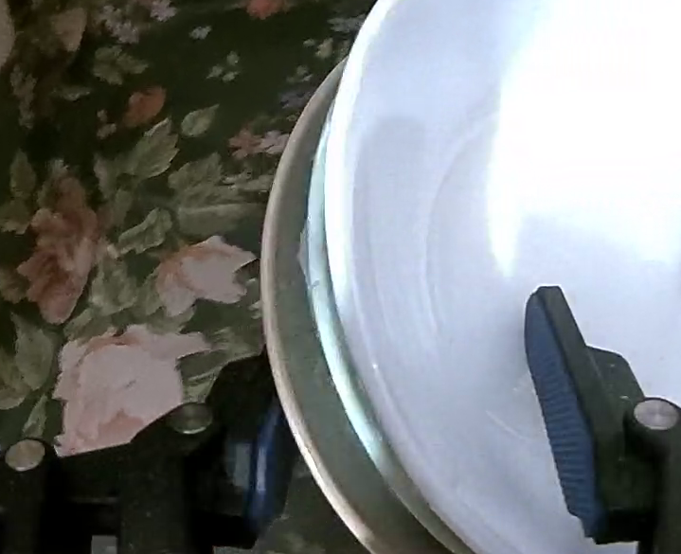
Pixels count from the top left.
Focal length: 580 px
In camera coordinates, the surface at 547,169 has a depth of 5.4 in.
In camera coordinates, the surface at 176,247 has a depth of 8.4 in.
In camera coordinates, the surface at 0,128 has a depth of 6.9 in.
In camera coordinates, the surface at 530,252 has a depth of 5.3 in.
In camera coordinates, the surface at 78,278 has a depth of 8.7 in.
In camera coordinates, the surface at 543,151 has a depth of 5.4 in.
